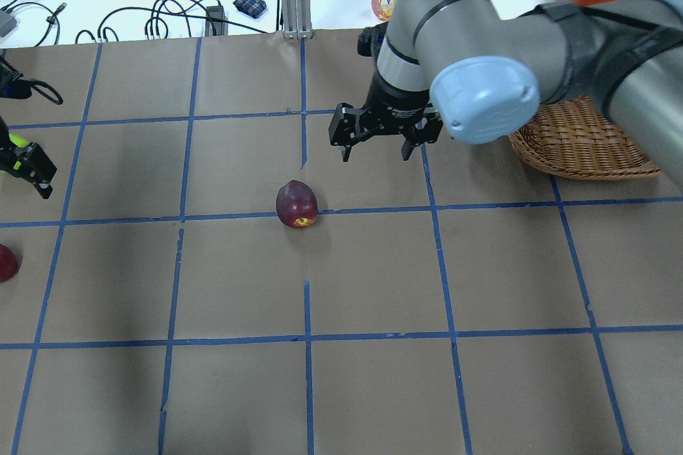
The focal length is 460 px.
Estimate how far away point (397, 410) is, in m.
0.733
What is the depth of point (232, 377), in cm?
76.7
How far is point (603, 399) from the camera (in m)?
0.721
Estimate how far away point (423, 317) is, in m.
0.790
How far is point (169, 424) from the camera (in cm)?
74.0
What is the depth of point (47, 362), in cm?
79.6
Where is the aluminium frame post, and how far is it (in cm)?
(295, 0), 97.3 cm
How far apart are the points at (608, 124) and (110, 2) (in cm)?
127.0
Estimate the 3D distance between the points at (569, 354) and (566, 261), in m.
0.166
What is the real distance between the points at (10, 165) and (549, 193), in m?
0.918
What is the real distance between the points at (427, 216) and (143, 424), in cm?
61.8
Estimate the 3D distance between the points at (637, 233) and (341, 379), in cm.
60.5
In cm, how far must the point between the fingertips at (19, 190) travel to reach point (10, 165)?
8.1
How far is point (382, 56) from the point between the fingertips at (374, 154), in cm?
19.8
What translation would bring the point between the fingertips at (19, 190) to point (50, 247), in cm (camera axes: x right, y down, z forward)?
-4.8, 10.0, 17.7
